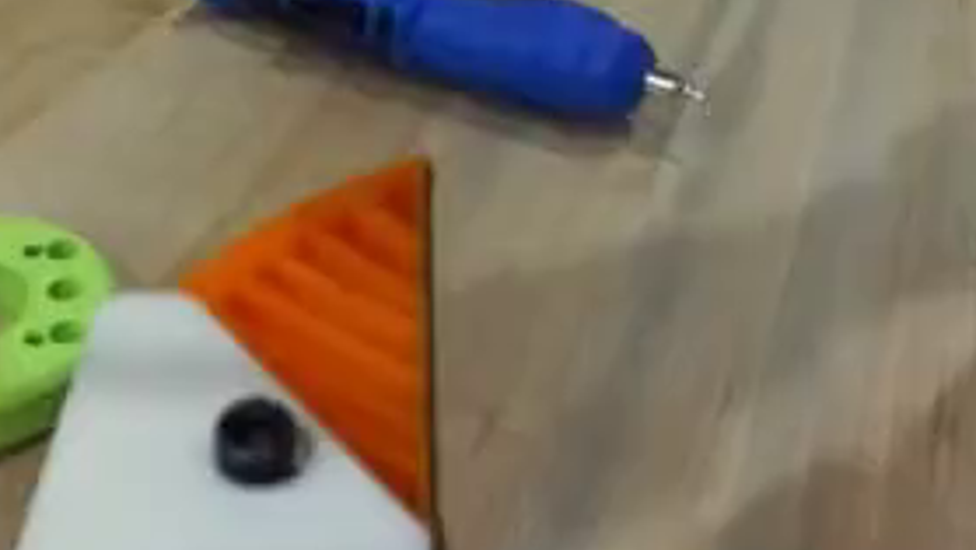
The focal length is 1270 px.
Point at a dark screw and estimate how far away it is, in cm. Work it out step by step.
Location: (257, 432)
Opposite edges: (215, 441), (306, 441)
Size in the image = 306 - 215 = 91 px
Physical size ≈ 1.1 cm
Distance = focal length × physical size / size in the image = 1270 × 1.1 / 91 = 15.4 cm
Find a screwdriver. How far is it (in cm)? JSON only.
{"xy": [519, 47], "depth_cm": 49.5}
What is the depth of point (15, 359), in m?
0.355
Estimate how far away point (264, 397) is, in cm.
16.3
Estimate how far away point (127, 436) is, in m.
0.157
